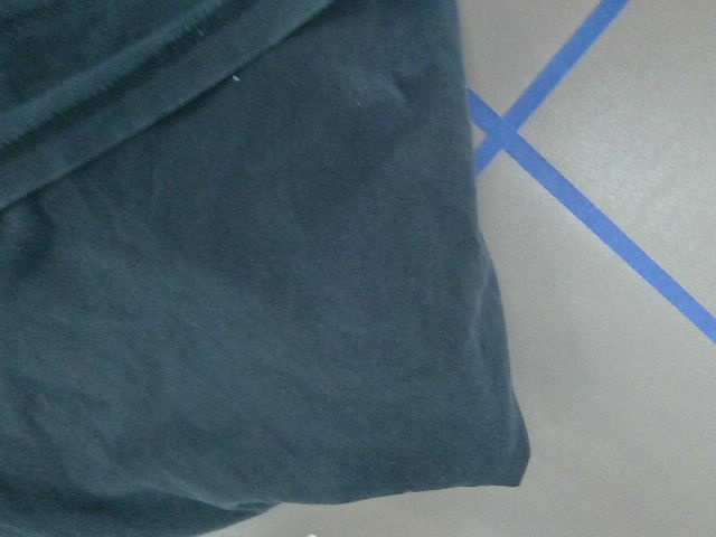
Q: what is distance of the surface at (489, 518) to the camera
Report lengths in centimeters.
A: 34
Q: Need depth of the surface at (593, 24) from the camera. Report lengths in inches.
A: 9
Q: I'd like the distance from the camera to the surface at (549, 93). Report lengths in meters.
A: 0.24
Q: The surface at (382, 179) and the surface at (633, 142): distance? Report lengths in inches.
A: 5
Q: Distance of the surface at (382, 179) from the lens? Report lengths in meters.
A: 0.23
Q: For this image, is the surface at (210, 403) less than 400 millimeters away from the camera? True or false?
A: True
